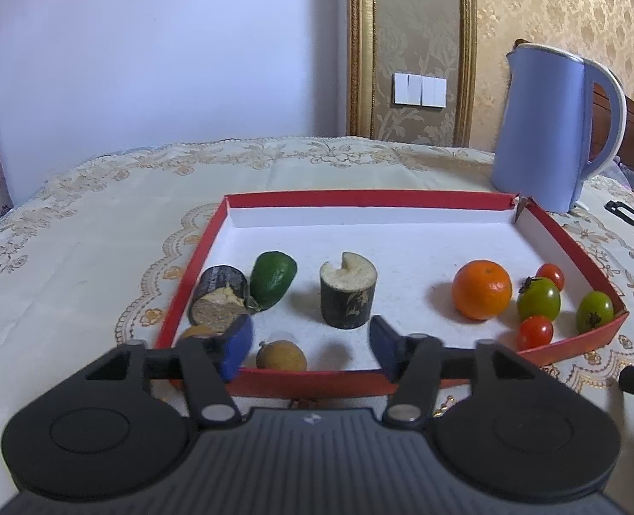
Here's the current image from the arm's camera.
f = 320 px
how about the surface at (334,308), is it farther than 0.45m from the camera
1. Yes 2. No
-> 2
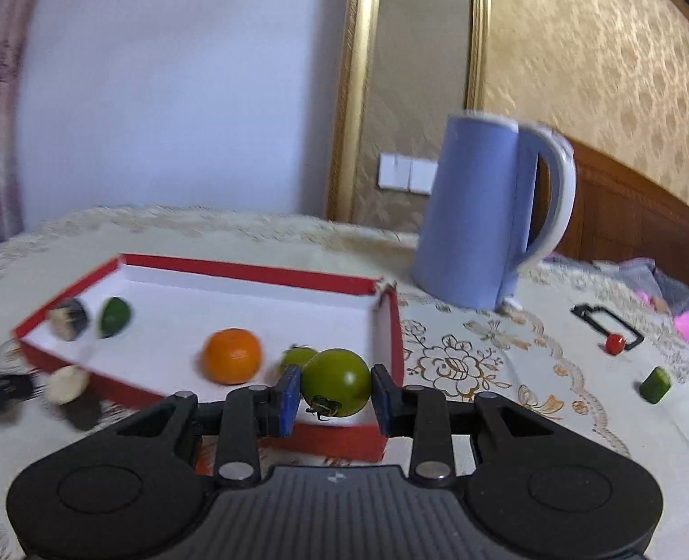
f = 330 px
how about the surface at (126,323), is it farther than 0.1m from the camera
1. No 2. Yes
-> 2
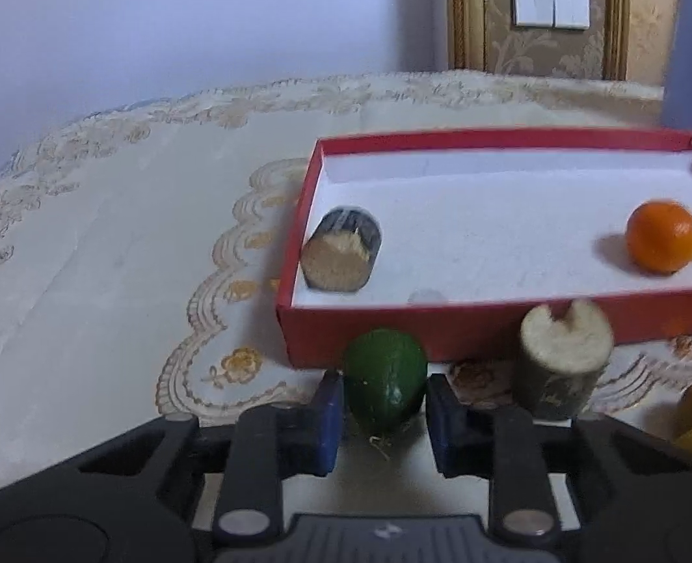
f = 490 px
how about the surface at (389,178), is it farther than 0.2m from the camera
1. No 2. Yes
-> 2
